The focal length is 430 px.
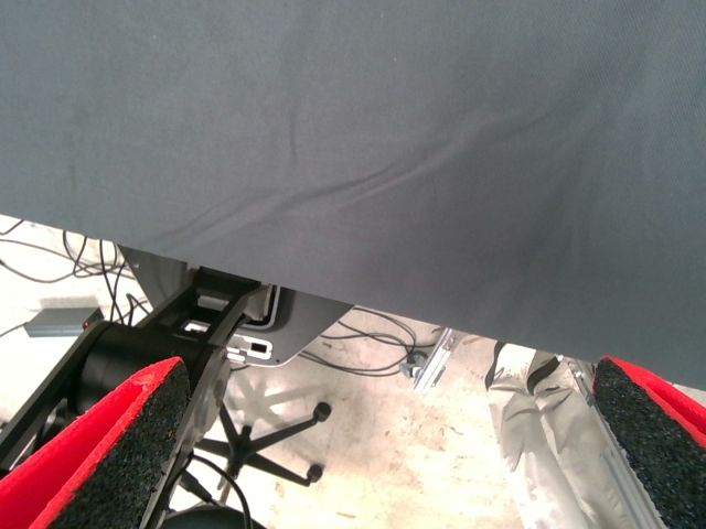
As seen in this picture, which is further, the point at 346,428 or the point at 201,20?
the point at 346,428

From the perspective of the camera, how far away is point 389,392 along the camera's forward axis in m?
1.487

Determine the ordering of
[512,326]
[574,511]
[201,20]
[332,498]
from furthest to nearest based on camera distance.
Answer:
[332,498], [574,511], [512,326], [201,20]

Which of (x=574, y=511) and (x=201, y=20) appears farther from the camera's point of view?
(x=574, y=511)

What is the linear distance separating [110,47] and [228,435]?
4.893 ft

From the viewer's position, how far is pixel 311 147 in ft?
0.715

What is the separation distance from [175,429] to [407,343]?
4.326 ft

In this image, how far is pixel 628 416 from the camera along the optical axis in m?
0.086

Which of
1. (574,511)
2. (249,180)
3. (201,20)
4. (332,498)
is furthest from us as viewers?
(332,498)

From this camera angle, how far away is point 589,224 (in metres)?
0.229

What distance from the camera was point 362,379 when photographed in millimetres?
1467

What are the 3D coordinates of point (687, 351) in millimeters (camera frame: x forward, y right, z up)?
(264, 209, -49)

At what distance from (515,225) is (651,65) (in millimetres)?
92

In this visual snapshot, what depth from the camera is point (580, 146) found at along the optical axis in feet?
0.685

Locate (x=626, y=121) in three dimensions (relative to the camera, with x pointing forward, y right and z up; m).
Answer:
(0.202, 0.130, 0.073)

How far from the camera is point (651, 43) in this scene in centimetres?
18.5

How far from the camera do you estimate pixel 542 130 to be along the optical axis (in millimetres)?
206

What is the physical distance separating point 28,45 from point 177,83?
71 mm

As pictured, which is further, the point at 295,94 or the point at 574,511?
the point at 574,511

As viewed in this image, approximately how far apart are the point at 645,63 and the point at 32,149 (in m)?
0.307

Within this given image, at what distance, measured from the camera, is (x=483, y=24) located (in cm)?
18.6

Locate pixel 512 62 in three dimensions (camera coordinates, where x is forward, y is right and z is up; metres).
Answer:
(0.192, 0.072, 0.096)

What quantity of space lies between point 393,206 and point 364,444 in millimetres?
1559
